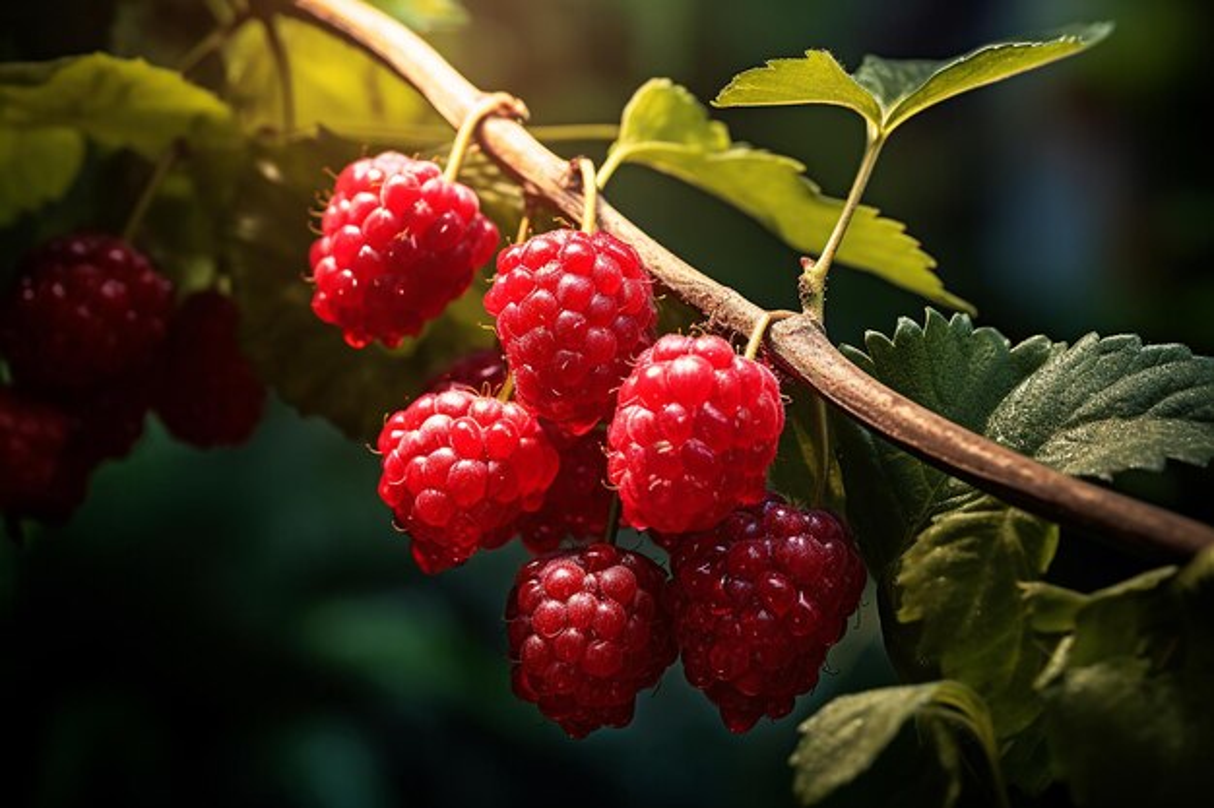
the raspberry stem at pixel column 842, row 223 depth (from camera) - 23.9 cm
measured distance the raspberry stem at pixel column 842, row 223 to the raspberry at pixel column 763, row 605 - 4.4 cm
the raspberry at pixel column 763, row 605 z distance from camera - 22.6 cm
